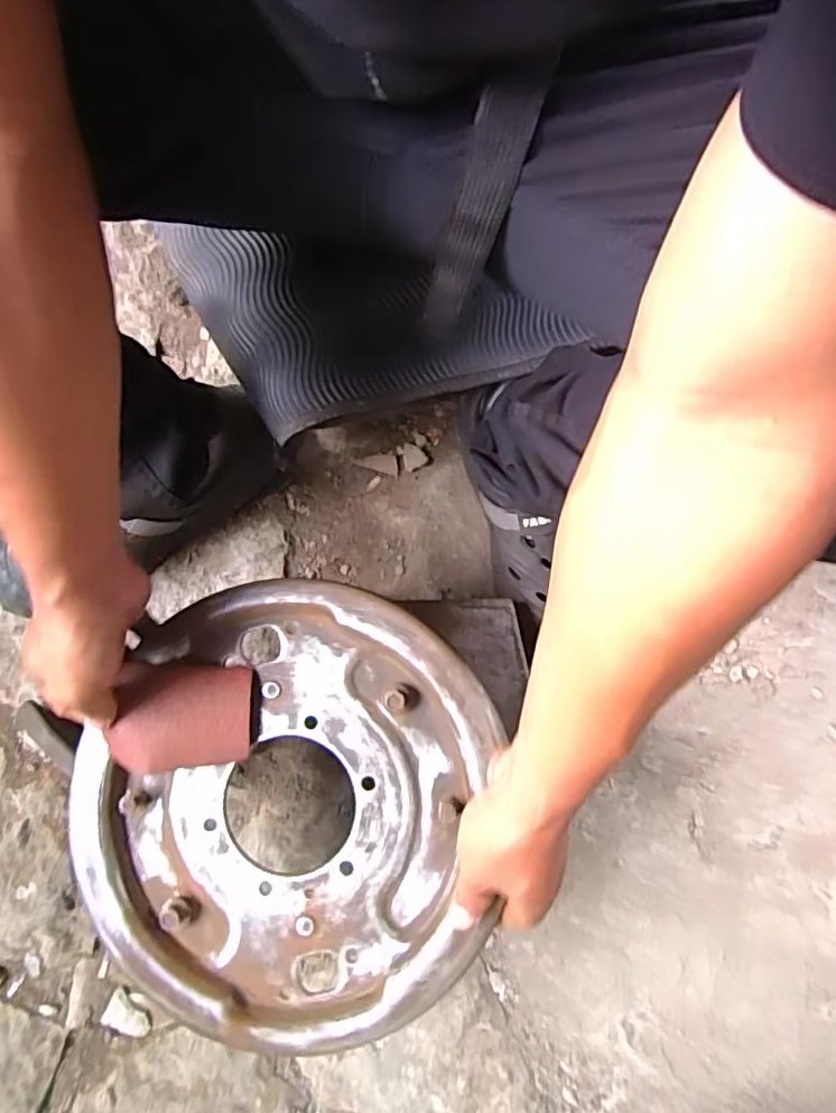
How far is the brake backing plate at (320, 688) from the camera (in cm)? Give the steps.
Endpoints: (285, 578), (285, 1054)
Physical size ≈ 31.9 cm
Size in the image = 1054 - 578 = 476 px
Focal length ≈ 620 px
Distance = focal length × physical size / size in the image = 620 × 31.9 / 476 = 41.6 cm
